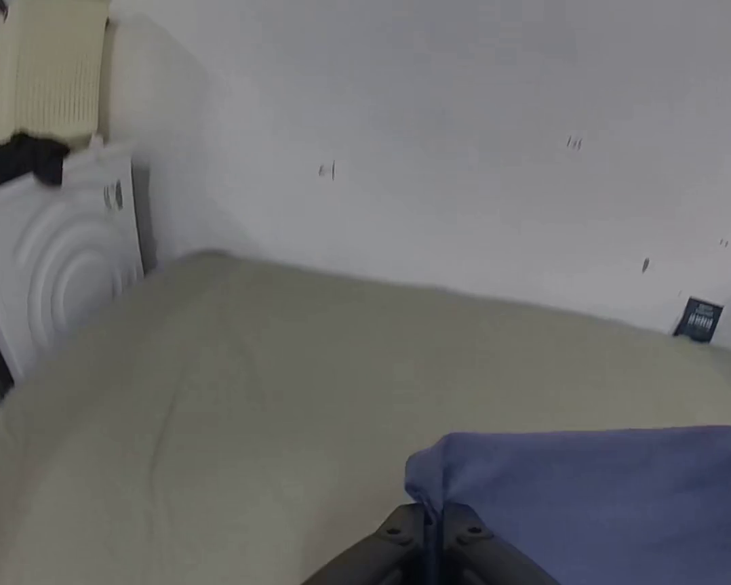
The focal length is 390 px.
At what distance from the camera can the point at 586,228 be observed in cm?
95.6

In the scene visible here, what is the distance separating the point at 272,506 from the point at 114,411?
325 mm

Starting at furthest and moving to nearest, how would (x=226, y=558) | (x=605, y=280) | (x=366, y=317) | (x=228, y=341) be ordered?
(x=605, y=280) → (x=366, y=317) → (x=228, y=341) → (x=226, y=558)

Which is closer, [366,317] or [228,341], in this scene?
[228,341]

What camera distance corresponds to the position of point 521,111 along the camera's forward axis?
873 millimetres

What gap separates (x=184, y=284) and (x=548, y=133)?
1001 mm

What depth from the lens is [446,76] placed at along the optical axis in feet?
2.89

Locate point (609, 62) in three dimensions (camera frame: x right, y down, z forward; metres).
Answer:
(0.589, -0.634, 0.757)

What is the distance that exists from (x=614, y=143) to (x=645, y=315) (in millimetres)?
568

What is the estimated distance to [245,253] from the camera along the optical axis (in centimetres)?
119.5

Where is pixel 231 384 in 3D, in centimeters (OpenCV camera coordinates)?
(-22.9, 14.7, 61.6)

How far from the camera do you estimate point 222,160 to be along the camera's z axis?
1082mm

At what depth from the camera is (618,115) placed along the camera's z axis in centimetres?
80.9

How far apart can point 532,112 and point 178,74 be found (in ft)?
3.34

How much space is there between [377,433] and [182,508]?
0.30 m

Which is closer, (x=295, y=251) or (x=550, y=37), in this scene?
(x=550, y=37)

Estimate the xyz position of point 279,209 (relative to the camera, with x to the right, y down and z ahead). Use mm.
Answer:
(-257, -247, 1114)

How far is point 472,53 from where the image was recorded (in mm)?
840

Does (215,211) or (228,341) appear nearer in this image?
(228,341)

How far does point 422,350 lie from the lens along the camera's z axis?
0.75m

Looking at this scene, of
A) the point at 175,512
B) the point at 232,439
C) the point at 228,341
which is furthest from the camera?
the point at 228,341

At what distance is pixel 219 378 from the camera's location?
627 millimetres

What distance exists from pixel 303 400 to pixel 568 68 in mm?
987
